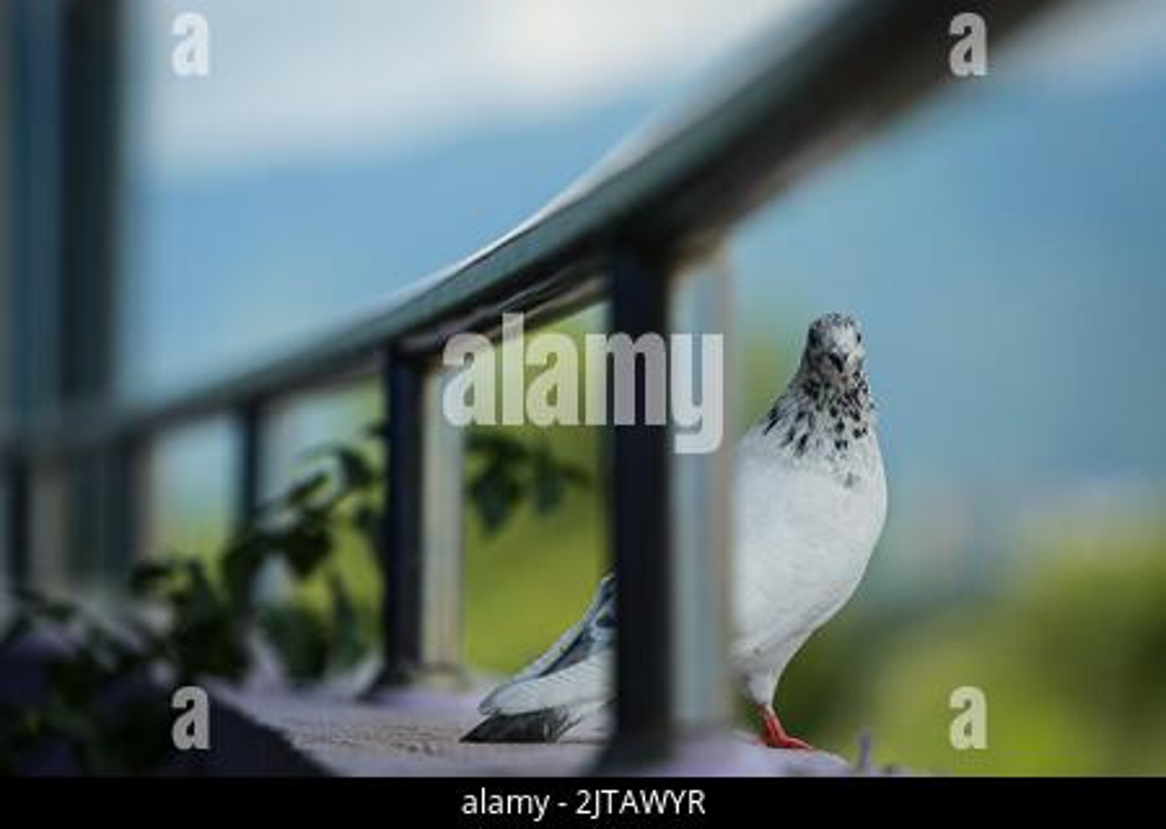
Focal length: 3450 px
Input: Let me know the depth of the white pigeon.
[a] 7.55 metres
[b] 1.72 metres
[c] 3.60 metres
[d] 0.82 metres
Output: b
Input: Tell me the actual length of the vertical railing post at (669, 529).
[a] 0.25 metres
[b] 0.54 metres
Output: a
